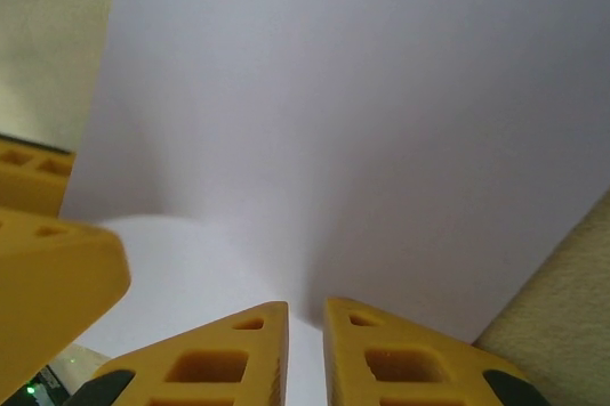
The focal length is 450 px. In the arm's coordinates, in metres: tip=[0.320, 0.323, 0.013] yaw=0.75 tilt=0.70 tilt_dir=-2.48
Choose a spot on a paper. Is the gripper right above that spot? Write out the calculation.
Paper: pixel (384, 88)
Spot straight below the gripper: (316, 313)
Error right in the picture ≈ 0.013 m
Error up in the picture ≈ 0.051 m
Picture right, in the arm's axes = (cos(yaw), sin(yaw)) = (cos(0.75), sin(0.75)) = (0.732, 0.682)
Picture up, in the arm's axes = (-sin(yaw), cos(yaw)) = (-0.682, 0.732)
Move = error right × picture right + error up × picture up = 0.013 × (0.732, 0.682) + 0.051 × (-0.682, 0.732) = (-0.025, 0.046) m
Target = tip + move = (0.320, 0.323) + (-0.025, 0.046) = (0.295, 0.369) m
Distance to move = √((-0.025)² + 0.046²) = 0.052 m
Lined up (within 0.02 m)? 0.052 ≥ 0.02, so no
